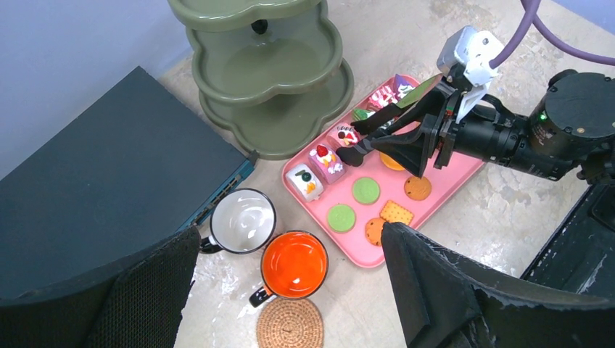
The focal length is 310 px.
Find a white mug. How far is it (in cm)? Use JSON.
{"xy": [244, 224], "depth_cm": 42.2}
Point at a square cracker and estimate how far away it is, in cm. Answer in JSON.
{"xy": [394, 213], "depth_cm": 49.4}
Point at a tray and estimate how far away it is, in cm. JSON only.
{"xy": [447, 177], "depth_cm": 51.4}
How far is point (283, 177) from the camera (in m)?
0.528
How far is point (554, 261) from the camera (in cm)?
46.4
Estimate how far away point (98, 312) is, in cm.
7.4
